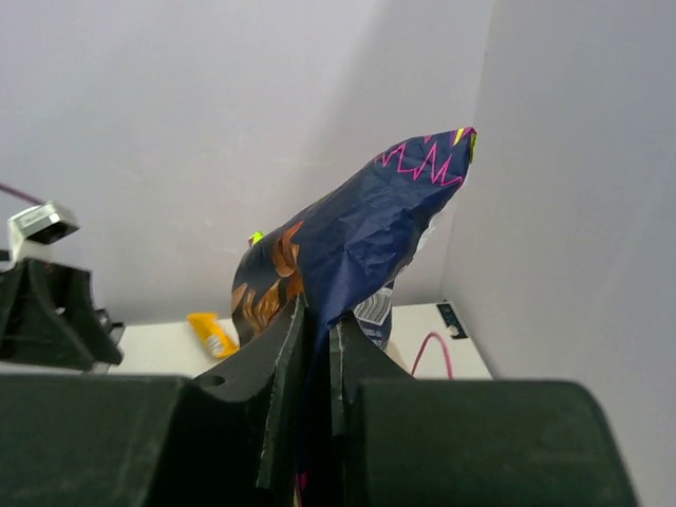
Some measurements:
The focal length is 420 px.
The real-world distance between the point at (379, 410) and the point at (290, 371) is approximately 6 cm.
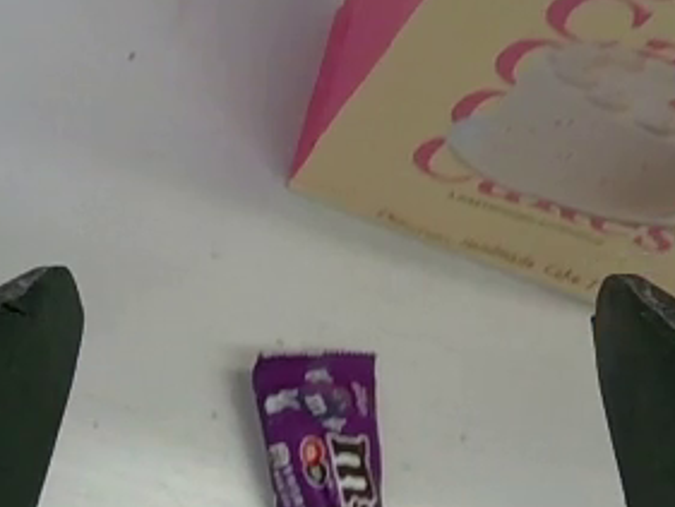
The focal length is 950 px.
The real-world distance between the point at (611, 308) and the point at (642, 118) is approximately 22 cm.
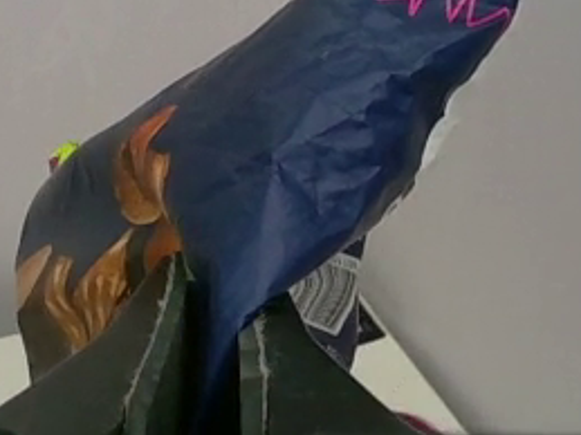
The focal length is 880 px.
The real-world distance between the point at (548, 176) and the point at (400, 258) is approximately 20 cm.
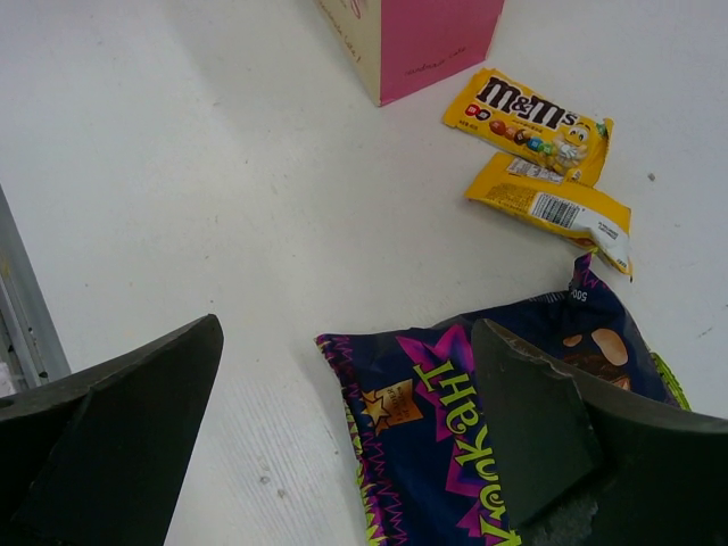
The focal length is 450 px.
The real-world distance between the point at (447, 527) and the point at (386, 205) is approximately 23 cm.
